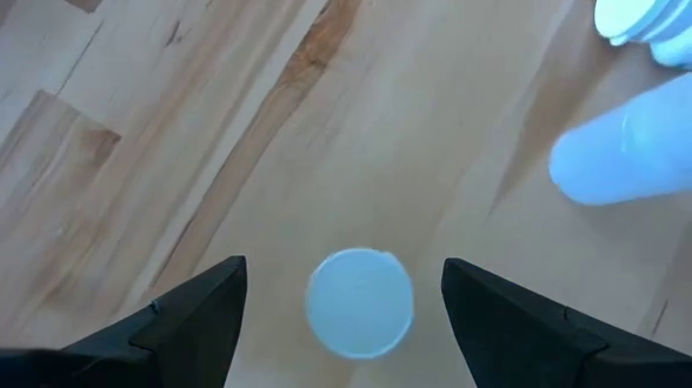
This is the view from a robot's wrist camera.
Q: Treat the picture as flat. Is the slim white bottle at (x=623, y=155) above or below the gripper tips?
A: In the picture, the slim white bottle at (x=623, y=155) is above the gripper tips.
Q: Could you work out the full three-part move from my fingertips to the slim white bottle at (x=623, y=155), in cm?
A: The move is 8.9 centimetres right, 3.0 centimetres up and 2.5 centimetres forward.
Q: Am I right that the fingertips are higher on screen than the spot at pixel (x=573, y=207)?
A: No.
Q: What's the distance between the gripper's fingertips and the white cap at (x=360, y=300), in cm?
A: Distance is 1.8 centimetres.
